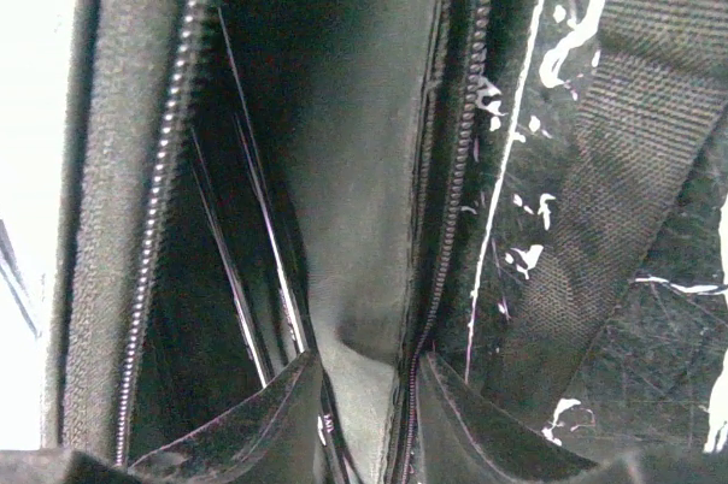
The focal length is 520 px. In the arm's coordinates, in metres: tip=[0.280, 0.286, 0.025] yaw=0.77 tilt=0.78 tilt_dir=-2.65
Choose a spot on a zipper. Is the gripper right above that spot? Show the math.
Zipper: at (176, 108)
Spot straight below the gripper: (384, 352)
Gap right in the image ≈ -0.007 m
Gap up in the image ≈ 0.081 m
Image right, in the arm's axes = (cos(yaw), sin(yaw)) = (cos(0.77), sin(0.77)) = (0.718, 0.696)
Image up, in the arm's axes = (-sin(yaw), cos(yaw)) = (-0.696, 0.718)
Move = gap right * image right + gap up * image up = -0.007 * (0.718, 0.696) + 0.081 * (-0.696, 0.718) = (-0.061, 0.053) m
Target = tip + move = (0.280, 0.286) + (-0.061, 0.053) = (0.219, 0.339) m
Distance to move = sqrt((-0.061)^2 + 0.053^2) = 0.081 m
Lined up (within 0.02 m)? 0.081 >= 0.02, so no
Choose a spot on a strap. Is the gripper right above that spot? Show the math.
Strap: at (676, 42)
Spot straight below the gripper: (384, 352)
Gap right in the image ≈ 0.050 m
Gap up in the image ≈ 0.091 m
Image right, in the arm's axes = (cos(yaw), sin(yaw)) = (cos(0.77), sin(0.77)) = (0.718, 0.696)
Image up, in the arm's axes = (-sin(yaw), cos(yaw)) = (-0.696, 0.718)
Move = gap right * image right + gap up * image up = 0.050 * (0.718, 0.696) + 0.091 * (-0.696, 0.718) = (-0.027, 0.100) m
Target = tip + move = (0.280, 0.286) + (-0.027, 0.100) = (0.253, 0.386) m
Distance to move = sqrt((-0.027)^2 + 0.100^2) = 0.104 m
Lined up (within 0.02 m)? 0.104 >= 0.02, so no
